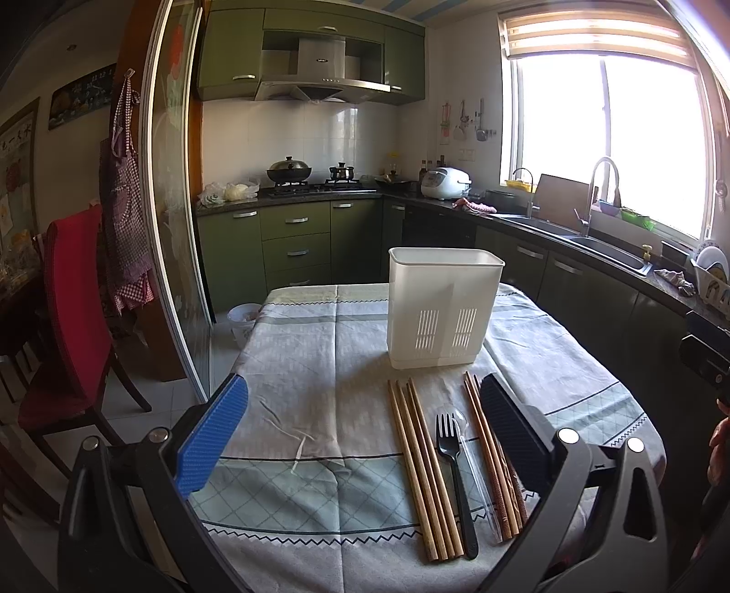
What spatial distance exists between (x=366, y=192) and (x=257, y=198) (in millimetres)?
744

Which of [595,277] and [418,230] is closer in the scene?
[595,277]

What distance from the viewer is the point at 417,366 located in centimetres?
38.1

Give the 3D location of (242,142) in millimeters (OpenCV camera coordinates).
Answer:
(-927, -1210, 1786)

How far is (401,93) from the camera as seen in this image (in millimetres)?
1771

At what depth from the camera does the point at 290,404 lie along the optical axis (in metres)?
0.320

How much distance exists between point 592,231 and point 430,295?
54.19 inches

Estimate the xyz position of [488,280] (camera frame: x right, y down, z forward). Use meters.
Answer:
(0.157, -0.023, 0.324)

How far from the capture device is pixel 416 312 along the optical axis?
33.8 centimetres

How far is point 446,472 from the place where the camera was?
0.234 meters

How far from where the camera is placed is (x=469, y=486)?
21.6cm

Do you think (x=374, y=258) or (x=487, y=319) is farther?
(x=374, y=258)

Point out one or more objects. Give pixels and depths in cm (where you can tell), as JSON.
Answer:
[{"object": "sink", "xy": [608, 252]}, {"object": "red chair", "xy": [68, 319]}, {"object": "white plastic utensil holder", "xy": [442, 310], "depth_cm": 33.9}, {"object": "clear plastic spoon", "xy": [479, 483]}, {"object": "sliding glass door", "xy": [173, 228]}, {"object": "grey-blue patterned cloth", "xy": [319, 365], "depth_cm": 38.7}]

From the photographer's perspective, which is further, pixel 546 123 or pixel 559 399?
pixel 546 123

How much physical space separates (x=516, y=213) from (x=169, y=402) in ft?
7.143

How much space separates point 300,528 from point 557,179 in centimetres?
177.0

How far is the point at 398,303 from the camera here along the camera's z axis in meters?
0.334

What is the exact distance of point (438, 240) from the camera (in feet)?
4.867
